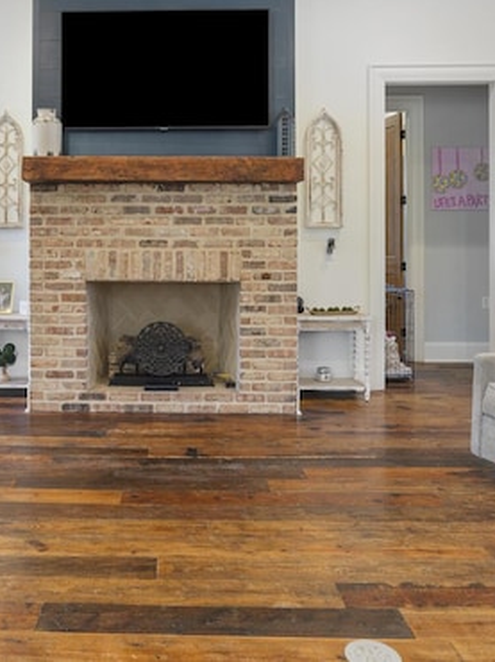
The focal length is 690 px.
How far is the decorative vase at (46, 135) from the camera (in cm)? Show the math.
Edges: (47, 108), (47, 156)
Real size ≈ 30.2 cm
Size in pixels = 156 − 108 = 48 px
Depth = focal length × real size ÷ size in pixels = 690 × 30.2 ÷ 48 = 434.1 cm
